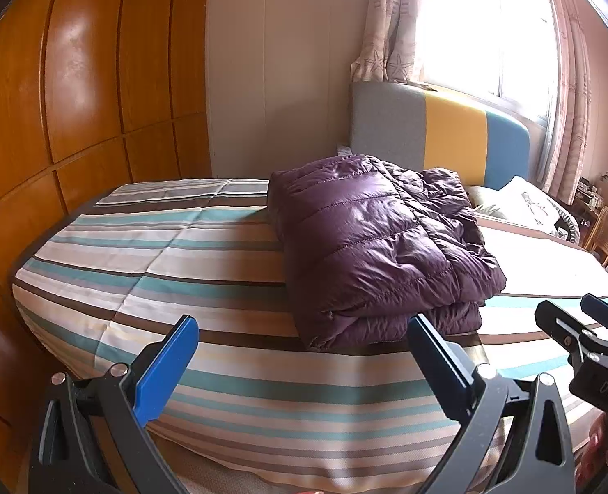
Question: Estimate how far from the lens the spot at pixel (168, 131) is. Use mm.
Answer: ~1091 mm

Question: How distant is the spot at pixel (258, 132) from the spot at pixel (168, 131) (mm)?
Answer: ~579 mm

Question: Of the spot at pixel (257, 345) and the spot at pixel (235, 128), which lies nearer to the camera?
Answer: The spot at pixel (257, 345)

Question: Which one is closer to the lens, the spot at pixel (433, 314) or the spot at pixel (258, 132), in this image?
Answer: The spot at pixel (433, 314)

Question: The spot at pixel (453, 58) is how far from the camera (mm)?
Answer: ~1027 mm

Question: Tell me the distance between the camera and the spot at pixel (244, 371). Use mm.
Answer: ~206 mm

